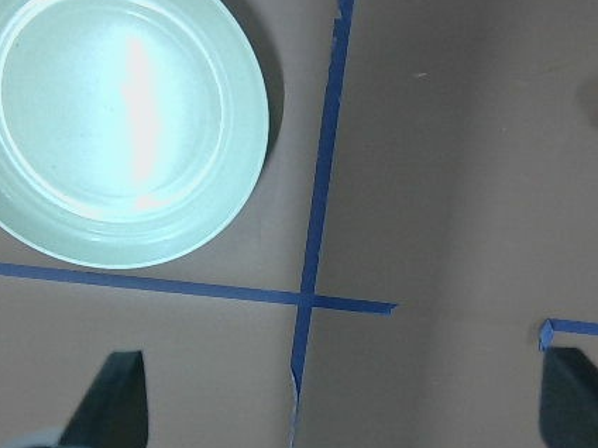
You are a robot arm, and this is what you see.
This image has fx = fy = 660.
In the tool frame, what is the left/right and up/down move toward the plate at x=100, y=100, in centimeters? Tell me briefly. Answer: You'd move 13.4cm left and 5.1cm up.
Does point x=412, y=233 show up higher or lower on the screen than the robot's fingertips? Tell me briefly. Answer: Point x=412, y=233 is higher in the image.
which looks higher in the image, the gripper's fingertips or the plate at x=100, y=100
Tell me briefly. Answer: The plate at x=100, y=100 is higher in the image.
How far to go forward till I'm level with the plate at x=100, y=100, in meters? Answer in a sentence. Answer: The forward offset of the plate at x=100, y=100 from the gripper's fingertips along the approach axis is 0.251m.
